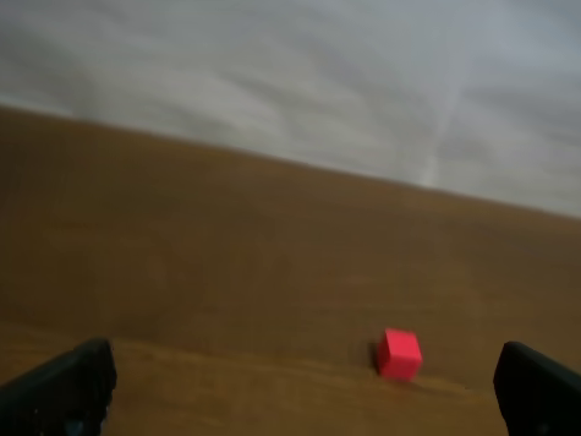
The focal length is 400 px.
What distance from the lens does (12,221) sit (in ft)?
1.24

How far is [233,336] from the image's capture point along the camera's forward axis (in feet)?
1.04

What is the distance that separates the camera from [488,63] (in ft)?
1.83

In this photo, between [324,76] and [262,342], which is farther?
[324,76]

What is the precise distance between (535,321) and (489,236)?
0.17 metres

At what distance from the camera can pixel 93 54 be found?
0.55 meters

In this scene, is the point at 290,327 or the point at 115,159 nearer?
the point at 290,327

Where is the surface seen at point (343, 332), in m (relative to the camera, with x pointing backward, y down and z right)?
(-0.346, 0.100, 0.046)

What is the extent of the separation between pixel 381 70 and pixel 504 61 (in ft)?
0.58

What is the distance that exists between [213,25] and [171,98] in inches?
4.82

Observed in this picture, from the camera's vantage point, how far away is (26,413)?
7.3 cm

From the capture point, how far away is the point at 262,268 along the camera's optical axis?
0.40 meters

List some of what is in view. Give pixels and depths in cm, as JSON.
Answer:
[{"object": "red cube", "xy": [400, 354], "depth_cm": 30.3}]

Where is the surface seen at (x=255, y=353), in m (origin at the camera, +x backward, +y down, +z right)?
(-0.308, 0.105, -0.027)

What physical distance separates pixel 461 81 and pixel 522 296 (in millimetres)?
316

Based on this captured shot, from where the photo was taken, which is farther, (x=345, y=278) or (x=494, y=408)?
(x=345, y=278)

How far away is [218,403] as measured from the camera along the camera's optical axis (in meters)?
0.27

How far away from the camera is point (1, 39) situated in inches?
21.32
